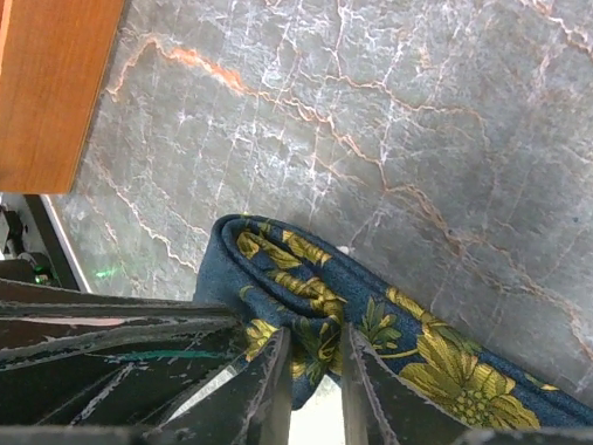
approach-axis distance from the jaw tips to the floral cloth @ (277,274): 2cm
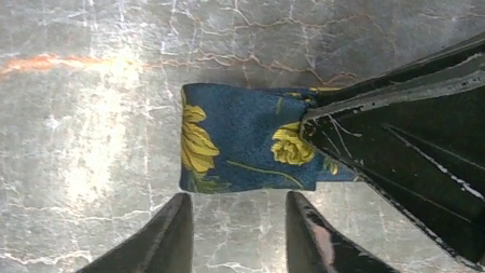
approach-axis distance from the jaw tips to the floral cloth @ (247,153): 3cm
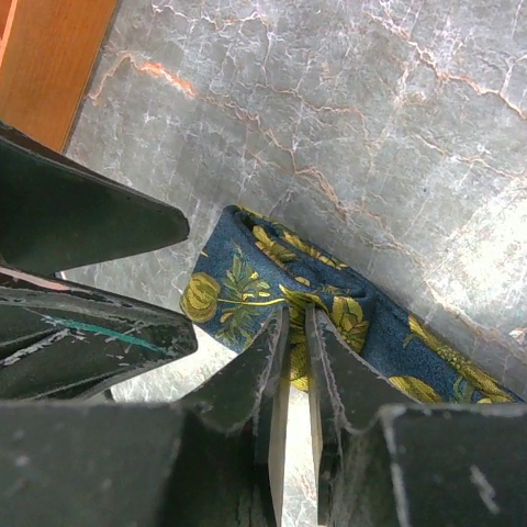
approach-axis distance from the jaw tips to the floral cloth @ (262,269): 1cm
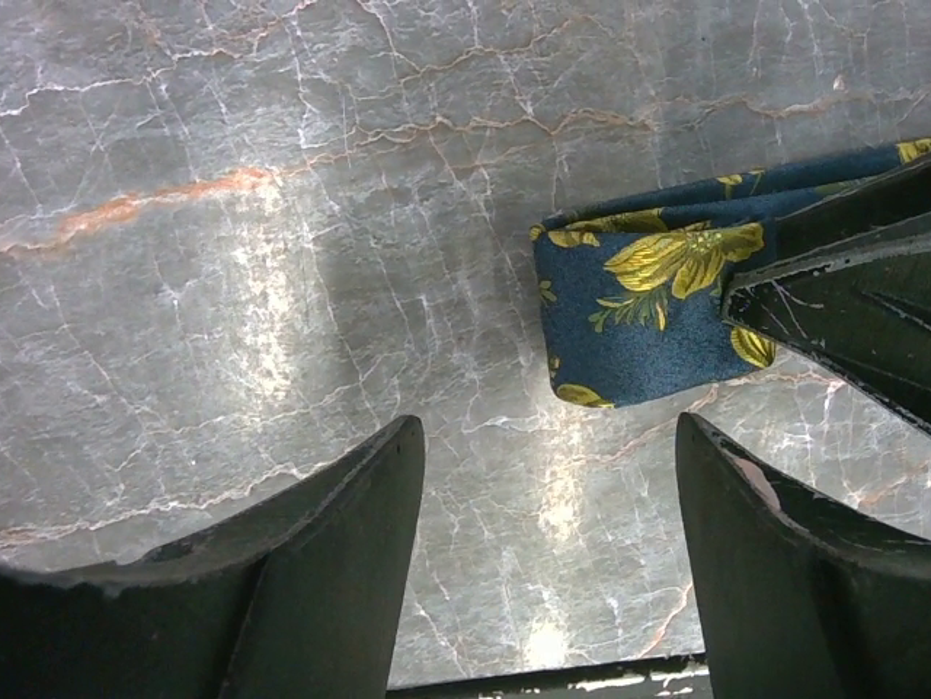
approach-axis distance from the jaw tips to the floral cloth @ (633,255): 3cm
